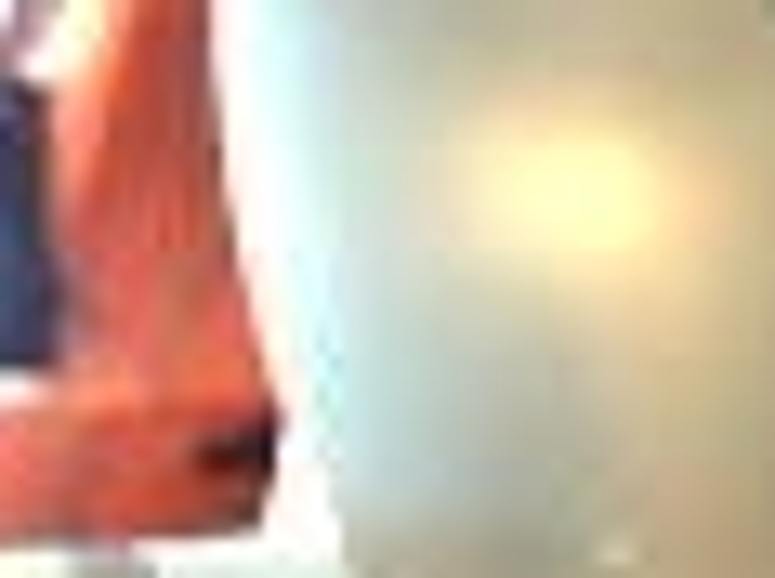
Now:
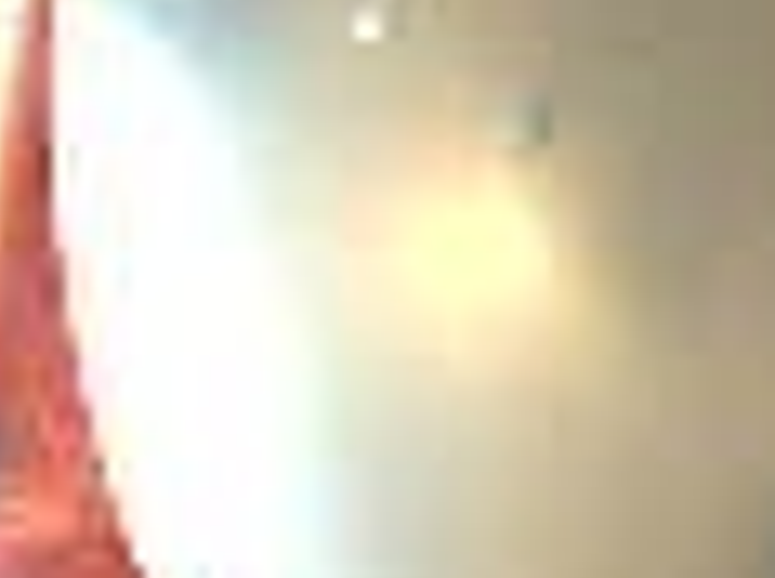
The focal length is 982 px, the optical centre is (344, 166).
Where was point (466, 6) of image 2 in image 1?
out of view
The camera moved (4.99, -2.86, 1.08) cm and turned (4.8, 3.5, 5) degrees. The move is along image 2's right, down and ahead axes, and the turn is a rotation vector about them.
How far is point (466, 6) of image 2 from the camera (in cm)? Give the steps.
Match in image 1: out of view, so can't triangulate
Depth ≈ 28.8 cm
